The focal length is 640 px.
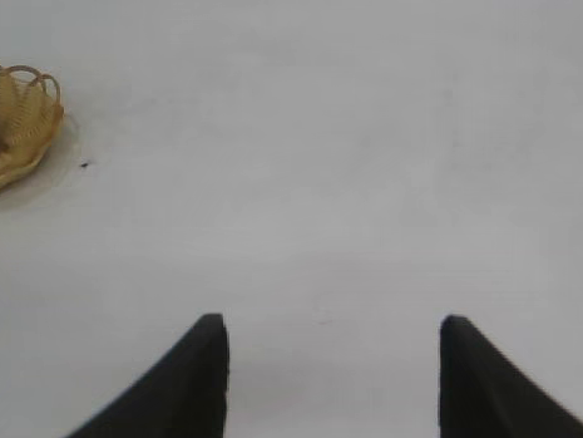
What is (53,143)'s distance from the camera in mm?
477

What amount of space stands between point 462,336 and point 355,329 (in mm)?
259

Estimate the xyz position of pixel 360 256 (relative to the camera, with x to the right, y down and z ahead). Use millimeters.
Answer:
(43, 23, 397)

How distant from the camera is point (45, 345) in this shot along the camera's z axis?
1.239 feet

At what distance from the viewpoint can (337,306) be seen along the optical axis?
37.6cm

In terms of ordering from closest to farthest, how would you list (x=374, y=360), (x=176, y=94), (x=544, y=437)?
1. (x=544, y=437)
2. (x=374, y=360)
3. (x=176, y=94)

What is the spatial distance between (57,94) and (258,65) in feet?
0.501

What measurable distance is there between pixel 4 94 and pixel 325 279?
0.271 m

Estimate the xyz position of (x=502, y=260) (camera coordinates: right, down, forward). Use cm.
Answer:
(12.9, 2.5, 38.8)

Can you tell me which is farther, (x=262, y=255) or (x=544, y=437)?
(x=262, y=255)

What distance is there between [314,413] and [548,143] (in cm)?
25.2

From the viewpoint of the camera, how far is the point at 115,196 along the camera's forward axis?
1.450ft

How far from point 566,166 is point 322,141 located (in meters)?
0.170

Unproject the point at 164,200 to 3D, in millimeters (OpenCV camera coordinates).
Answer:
(-84, -13, 438)

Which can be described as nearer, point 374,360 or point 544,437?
point 544,437

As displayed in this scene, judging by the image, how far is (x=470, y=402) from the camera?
0.099 m

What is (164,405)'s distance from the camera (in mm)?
89

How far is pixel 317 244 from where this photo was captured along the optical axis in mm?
405

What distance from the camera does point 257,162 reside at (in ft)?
1.485

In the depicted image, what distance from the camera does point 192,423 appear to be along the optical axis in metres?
0.097

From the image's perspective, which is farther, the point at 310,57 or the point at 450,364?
the point at 310,57

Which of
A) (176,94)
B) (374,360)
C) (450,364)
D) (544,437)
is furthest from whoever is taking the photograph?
(176,94)

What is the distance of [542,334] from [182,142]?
0.274m
